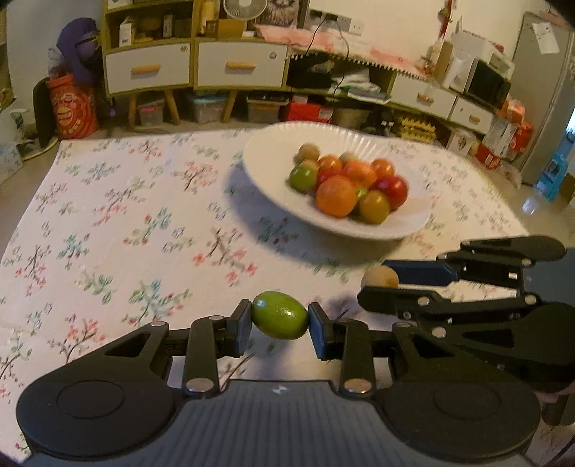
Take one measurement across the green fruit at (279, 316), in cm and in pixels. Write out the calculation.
Physical size: about 2.6 cm
Opposite edges: (276, 338), (283, 293)
Size in the image = sqrt((283 - 276)^2 + (338 - 293)^2) = 46 px
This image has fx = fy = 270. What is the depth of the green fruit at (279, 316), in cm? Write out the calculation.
Depth = focal length * physical size / size in the image = 270 * 2.6 / 46 = 15.3 cm
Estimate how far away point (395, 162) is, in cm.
31.3
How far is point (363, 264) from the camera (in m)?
0.238
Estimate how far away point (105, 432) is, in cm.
3.5
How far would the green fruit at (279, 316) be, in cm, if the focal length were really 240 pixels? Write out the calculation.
Depth = focal length * physical size / size in the image = 240 * 2.6 / 46 = 13.6 cm
